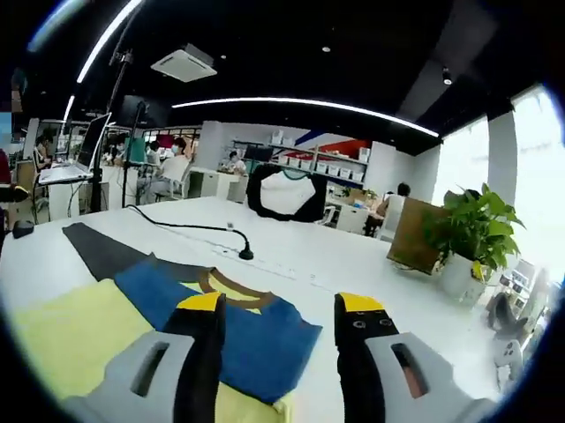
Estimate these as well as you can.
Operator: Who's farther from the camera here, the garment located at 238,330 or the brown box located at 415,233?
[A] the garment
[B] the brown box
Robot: B
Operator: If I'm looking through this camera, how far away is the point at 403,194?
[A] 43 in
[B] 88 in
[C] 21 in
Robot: B
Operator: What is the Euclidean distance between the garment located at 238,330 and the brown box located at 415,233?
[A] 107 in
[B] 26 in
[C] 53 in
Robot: B
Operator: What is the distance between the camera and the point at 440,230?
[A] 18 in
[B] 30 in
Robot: A
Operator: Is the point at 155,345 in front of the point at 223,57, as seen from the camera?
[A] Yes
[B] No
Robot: A
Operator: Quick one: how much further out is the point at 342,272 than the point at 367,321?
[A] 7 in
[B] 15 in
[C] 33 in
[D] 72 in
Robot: B
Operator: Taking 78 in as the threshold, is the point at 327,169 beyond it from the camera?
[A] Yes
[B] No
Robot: A
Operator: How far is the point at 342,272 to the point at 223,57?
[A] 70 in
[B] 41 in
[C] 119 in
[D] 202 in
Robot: C
